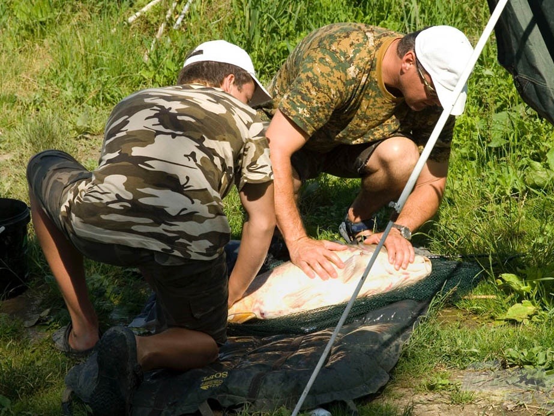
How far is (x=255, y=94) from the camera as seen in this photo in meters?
3.53

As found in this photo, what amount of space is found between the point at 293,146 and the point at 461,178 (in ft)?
5.44

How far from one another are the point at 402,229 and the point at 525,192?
1.18 m

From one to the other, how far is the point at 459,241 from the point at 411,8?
2747 mm

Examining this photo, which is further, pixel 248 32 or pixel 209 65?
pixel 248 32

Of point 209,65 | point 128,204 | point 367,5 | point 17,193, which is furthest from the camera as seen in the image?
point 367,5

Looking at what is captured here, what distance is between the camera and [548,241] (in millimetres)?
4085

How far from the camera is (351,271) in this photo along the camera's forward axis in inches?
146

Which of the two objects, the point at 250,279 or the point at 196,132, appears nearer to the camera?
the point at 196,132

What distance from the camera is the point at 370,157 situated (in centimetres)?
449

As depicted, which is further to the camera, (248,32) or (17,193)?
(248,32)

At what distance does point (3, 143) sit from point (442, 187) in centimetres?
367

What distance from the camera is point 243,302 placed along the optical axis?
372 cm

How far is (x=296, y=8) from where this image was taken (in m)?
6.25

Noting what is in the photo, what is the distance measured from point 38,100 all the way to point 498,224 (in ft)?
14.2

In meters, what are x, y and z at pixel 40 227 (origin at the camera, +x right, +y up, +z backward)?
(-1.12, -0.09, -3.33)

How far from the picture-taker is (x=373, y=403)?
119 inches

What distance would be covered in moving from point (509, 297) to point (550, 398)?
80 centimetres

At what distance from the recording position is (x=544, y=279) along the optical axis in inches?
144

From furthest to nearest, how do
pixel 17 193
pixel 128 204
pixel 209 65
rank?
pixel 17 193
pixel 209 65
pixel 128 204

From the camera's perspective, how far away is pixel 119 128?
2.86m

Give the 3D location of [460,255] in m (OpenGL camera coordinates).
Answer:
(1.08, -0.28, -4.14)

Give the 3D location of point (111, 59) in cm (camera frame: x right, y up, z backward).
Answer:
(-157, 141, -671)
